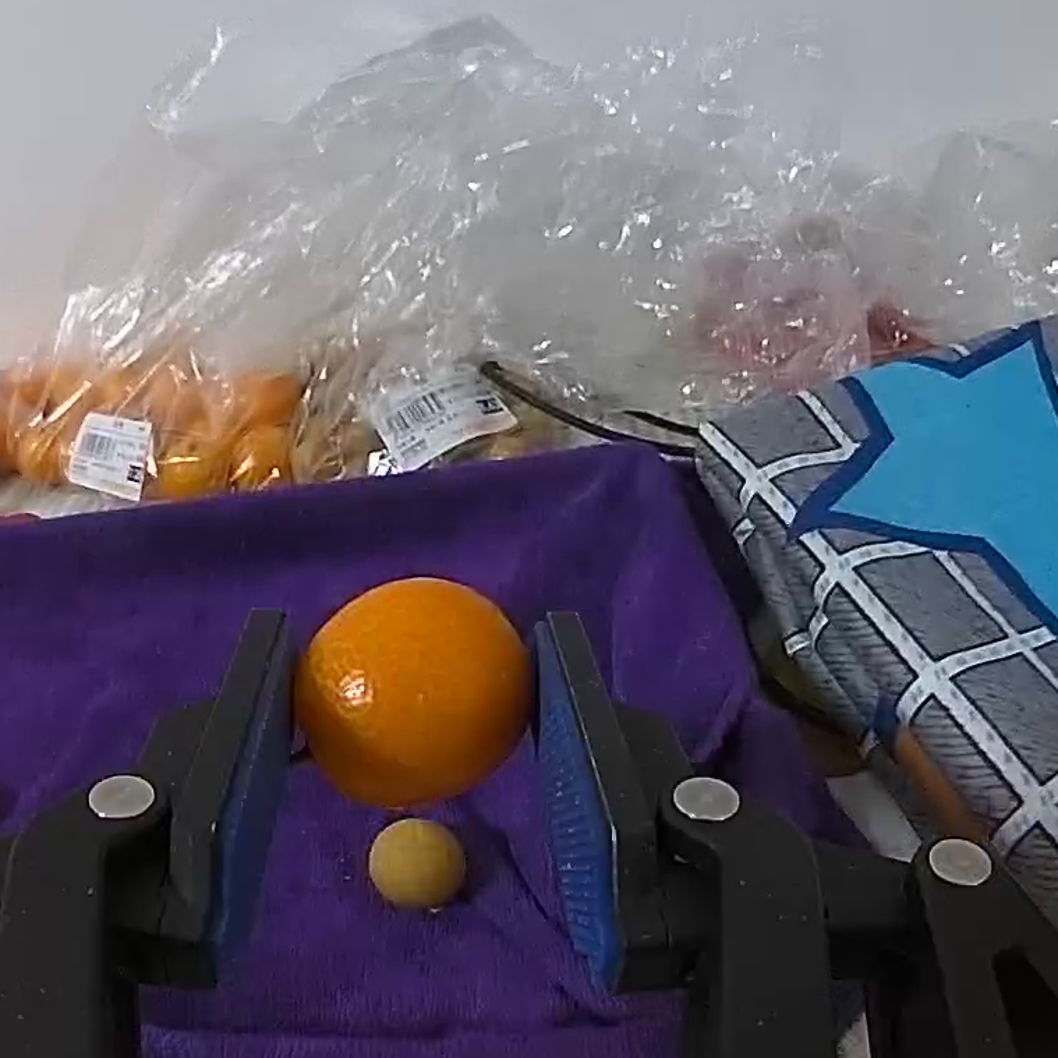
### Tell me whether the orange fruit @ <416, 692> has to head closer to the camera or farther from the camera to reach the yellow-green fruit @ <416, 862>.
farther

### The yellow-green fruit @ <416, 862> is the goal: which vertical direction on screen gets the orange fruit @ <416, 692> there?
down

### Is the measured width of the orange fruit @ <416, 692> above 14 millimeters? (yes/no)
yes

